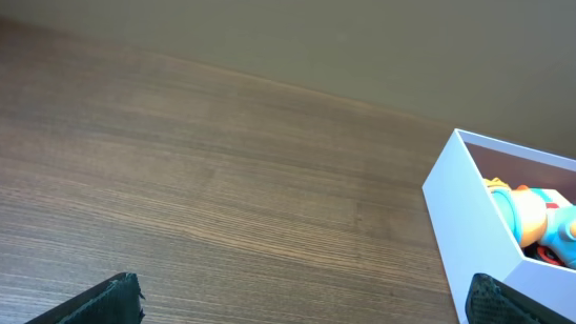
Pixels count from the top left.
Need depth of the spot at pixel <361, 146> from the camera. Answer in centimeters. 49 centimeters
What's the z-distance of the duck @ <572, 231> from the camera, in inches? 10 inches
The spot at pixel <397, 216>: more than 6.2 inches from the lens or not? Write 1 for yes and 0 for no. 1
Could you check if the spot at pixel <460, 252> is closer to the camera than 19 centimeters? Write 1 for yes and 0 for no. 0
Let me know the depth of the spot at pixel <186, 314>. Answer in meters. 0.25 meters
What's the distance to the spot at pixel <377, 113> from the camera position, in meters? 0.59 meters
